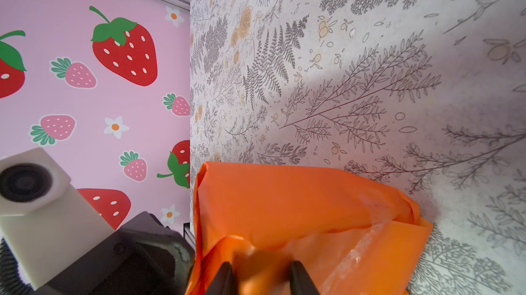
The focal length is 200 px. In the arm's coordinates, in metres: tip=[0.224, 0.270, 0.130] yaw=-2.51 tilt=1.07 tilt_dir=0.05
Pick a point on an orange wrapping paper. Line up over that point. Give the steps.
Orange wrapping paper: pixel (358, 230)
Spot straight below the gripper: (263, 275)
Error right in the image ≈ 0.019 m
Error up in the image ≈ 0.018 m
Image right, in the arm's axes = (cos(yaw), sin(yaw)) = (cos(-2.51), sin(-2.51)) = (-0.807, -0.590)
Image up, in the arm's axes = (-sin(yaw), cos(yaw)) = (0.590, -0.807)
Move = error right * image right + error up * image up = 0.019 * (-0.807, -0.590) + 0.018 * (0.590, -0.807) = (-0.005, -0.026) m
Goal = tip + move = (0.224, 0.270) + (-0.005, -0.026) = (0.219, 0.244) m
Distance to move = sqrt((-0.005)^2 + (-0.026)^2) = 0.026 m
Lined up to begin with (within 0.02 m)? 0.026 >= 0.02, so no
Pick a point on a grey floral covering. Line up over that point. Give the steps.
Grey floral covering: pixel (392, 83)
Spot straight below the gripper: (263, 275)
Error right in the image ≈ 0.005 m
Error up in the image ≈ 0.112 m
Image right, in the arm's axes = (cos(yaw), sin(yaw)) = (cos(-2.51), sin(-2.51)) = (-0.807, -0.590)
Image up, in the arm's axes = (-sin(yaw), cos(yaw)) = (0.590, -0.807)
Move = error right * image right + error up * image up = 0.005 * (-0.807, -0.590) + 0.112 * (0.590, -0.807) = (0.062, -0.093) m
Goal = tip + move = (0.224, 0.270) + (0.062, -0.093) = (0.286, 0.177) m
Distance to move = sqrt(0.062^2 + (-0.093)^2) = 0.112 m
Lined up to begin with (within 0.02 m)? 0.112 >= 0.02, so no
